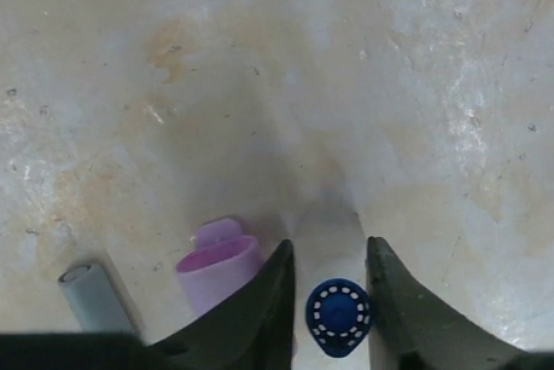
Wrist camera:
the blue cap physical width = 1.6 centimeters
